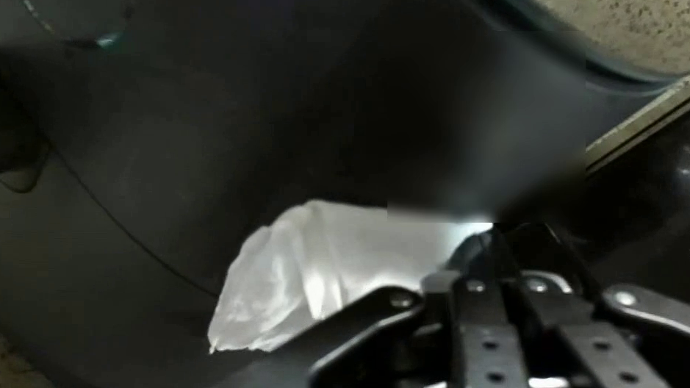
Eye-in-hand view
Question: For this image, determine the depth of the spot at pixel <220, 3>. Roughly is fine.
Answer: 125 mm

Question: Give me the depth of the spot at pixel <378, 148>. Roughly is fine.
Answer: 134 mm

Question: How far into the scene is the spot at pixel <141, 37>, counting from the camera? Roughly is fine.
Answer: 142 mm

Question: Estimate depth: the spot at pixel <286, 142>. Roughly is fine.
Answer: 140 mm

Question: Which has the lower depth value, the spot at pixel <13, 99> or the spot at pixel <271, 201>?
Answer: The spot at pixel <271, 201>

Question: what depth is the spot at pixel <403, 117> at
Roughly is fine.
Answer: 126 mm

